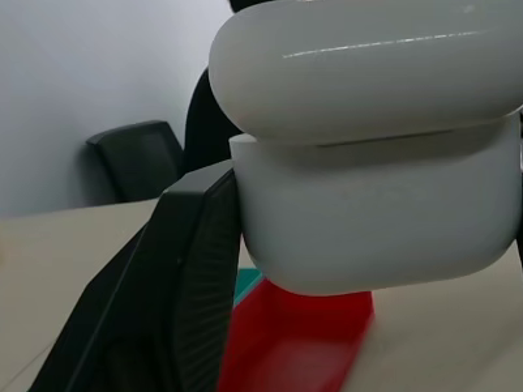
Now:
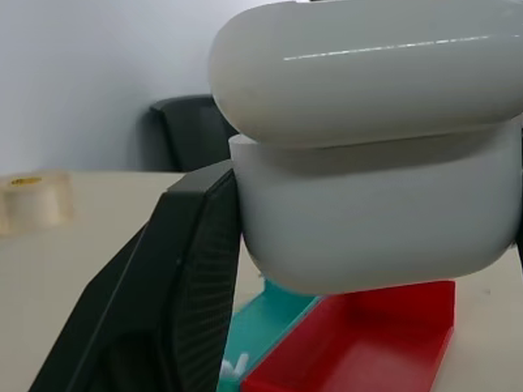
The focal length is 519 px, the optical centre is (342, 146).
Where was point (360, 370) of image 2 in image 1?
[278, 372]
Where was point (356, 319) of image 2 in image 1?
[278, 322]
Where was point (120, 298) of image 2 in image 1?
on the gripper
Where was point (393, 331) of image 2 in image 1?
[314, 328]
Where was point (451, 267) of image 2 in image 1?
on the gripper
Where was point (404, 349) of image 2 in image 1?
[324, 344]
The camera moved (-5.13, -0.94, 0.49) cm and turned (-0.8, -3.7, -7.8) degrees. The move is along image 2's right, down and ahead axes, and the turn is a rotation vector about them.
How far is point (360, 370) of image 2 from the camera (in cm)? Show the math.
Same point in image 1: (278, 372)
Lens distortion: small
Corrected for the turn = (278, 372) rotated by (0.8, 3.7, 7.8) degrees = (283, 353)
Parallax in x = 283 - 360 = -77 px
Pixels from centre = 283 - 342 = -59 px
Depth = (focal length × move right - pixels from centre × move ahead) / parallax = (519 × (-5.13) - (-59) × 0.49) / (-77) = (-2662.47 - (-28.91)) / (-77) = -2633.56 / (-77) = 34.2 cm
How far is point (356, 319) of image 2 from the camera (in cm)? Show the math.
Same point in image 1: (278, 322)
Lens distortion: small
Corrected for the turn = (278, 322) rotated by (0.8, 3.7, 7.8) degrees = (289, 305)
Parallax in x = 289 - 356 = -67 px
Pixels from centre = 289 - 342 = -53 px
Depth = (focal length × move right - pixels from centre × move ahead) / parallax = (519 × (-5.13) - (-53) × 0.49) / (-67) = (-2662.47 - (-25.97)) / (-67) = -2636.5 / (-67) = 39.4 cm
